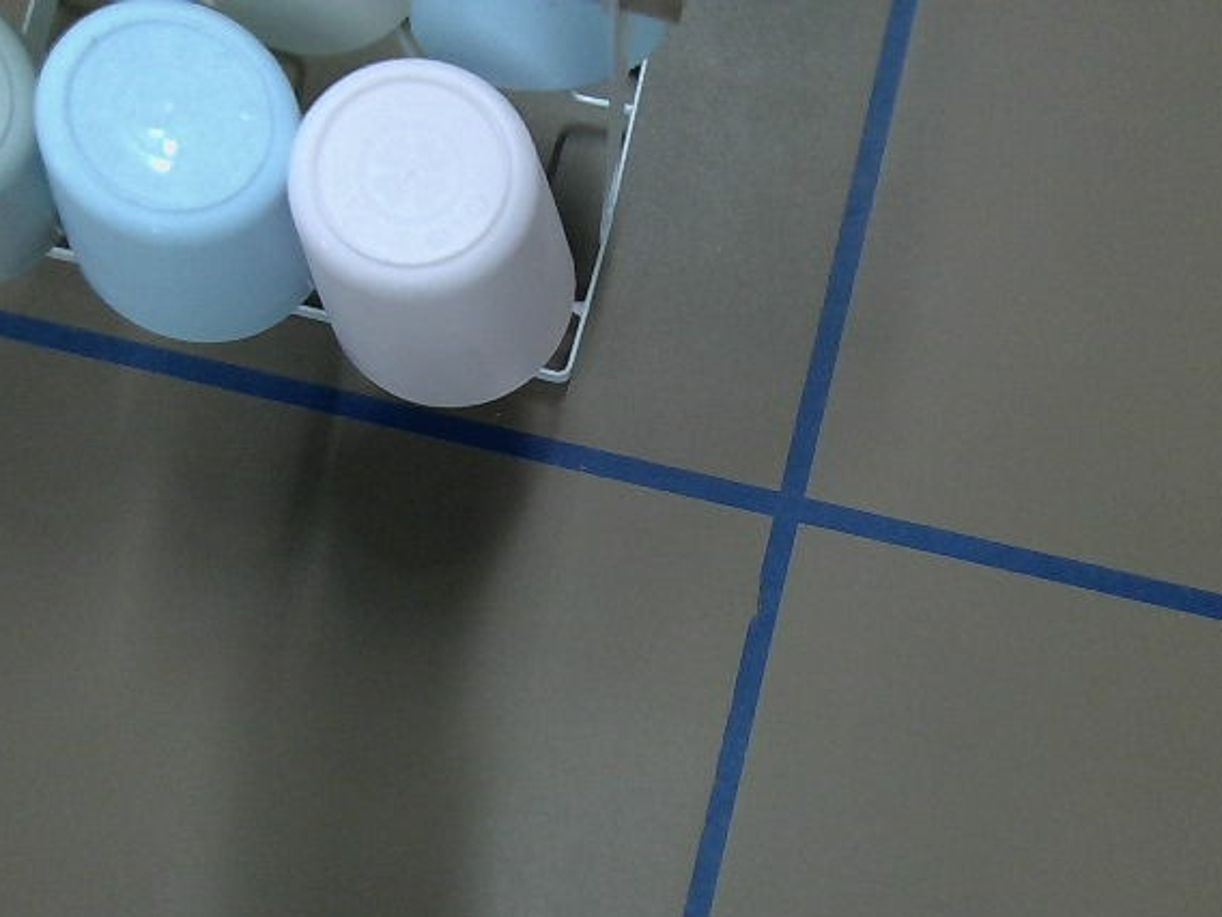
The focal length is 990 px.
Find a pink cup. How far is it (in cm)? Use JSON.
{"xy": [429, 229], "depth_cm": 22.5}
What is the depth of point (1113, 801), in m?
0.39
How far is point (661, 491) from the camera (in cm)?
38.4
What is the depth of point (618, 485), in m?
0.38
